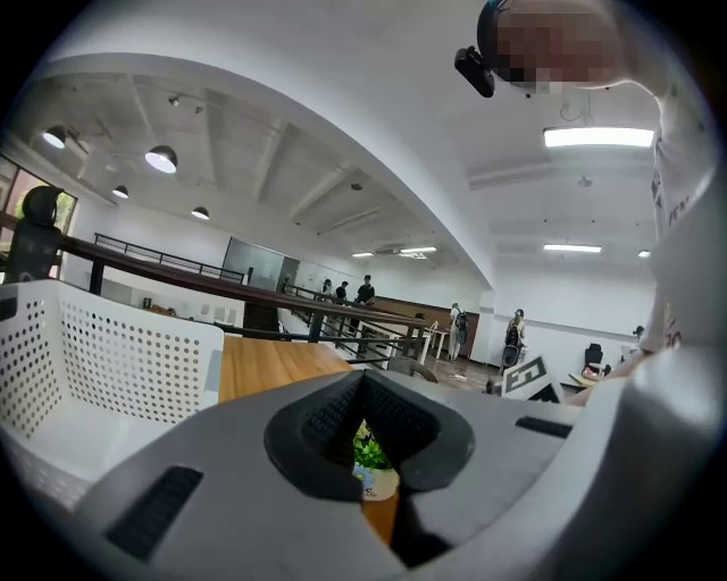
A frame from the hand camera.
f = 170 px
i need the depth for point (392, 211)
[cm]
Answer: 430.8 cm.
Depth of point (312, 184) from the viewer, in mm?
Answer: 4130 mm.
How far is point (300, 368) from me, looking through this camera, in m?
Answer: 0.620 m.
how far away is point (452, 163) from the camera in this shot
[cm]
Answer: 211.4 cm.
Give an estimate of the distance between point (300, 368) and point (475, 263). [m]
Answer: 3.266 m.
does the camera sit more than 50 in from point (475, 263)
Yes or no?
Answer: Yes.
